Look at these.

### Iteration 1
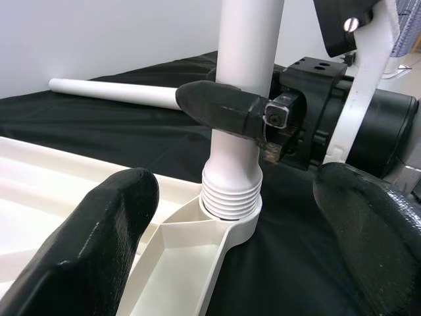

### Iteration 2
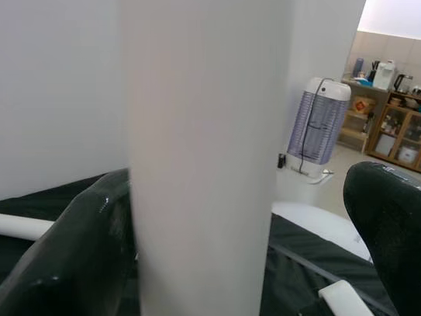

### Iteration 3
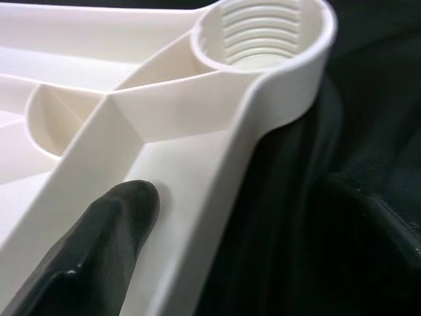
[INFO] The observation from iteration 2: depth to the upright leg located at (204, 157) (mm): 67
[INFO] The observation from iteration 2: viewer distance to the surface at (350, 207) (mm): 93
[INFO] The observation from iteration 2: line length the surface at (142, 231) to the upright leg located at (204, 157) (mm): 23
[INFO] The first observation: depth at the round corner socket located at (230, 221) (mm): 182
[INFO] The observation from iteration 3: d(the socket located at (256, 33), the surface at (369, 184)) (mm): 83
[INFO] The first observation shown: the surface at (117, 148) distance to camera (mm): 335
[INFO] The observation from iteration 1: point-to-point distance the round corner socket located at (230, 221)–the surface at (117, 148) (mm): 212
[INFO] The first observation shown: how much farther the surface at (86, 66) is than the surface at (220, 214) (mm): 346
